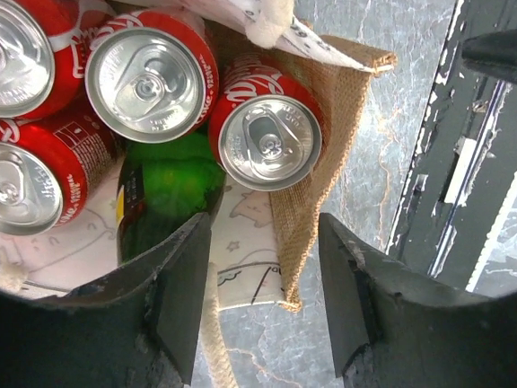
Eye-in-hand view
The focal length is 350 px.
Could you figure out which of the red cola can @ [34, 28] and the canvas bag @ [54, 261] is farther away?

the canvas bag

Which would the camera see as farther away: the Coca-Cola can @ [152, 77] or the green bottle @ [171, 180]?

the green bottle

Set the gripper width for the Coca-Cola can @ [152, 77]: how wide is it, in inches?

roughly 2.4 inches

